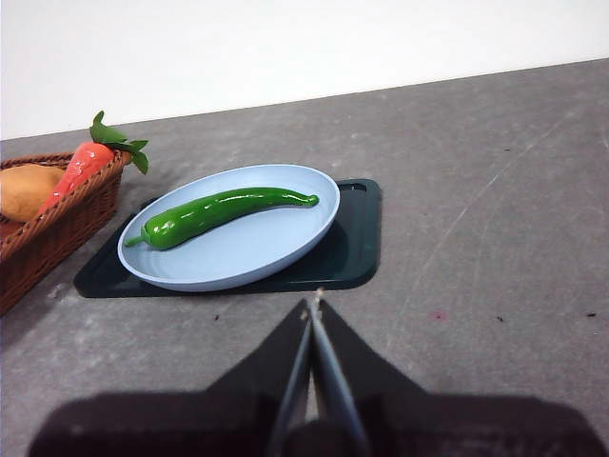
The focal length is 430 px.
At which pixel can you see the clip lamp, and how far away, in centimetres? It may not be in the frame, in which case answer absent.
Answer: absent
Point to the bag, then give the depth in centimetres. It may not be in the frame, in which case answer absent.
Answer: absent
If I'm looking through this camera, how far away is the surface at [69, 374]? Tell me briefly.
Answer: Its depth is about 29.7 cm.
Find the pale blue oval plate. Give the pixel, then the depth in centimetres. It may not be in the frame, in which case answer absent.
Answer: [258, 249], 37.3 cm
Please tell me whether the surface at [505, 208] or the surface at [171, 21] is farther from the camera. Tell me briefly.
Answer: The surface at [171, 21], I'd say.
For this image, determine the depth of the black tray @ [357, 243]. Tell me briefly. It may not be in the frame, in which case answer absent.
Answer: Around 36.1 cm.
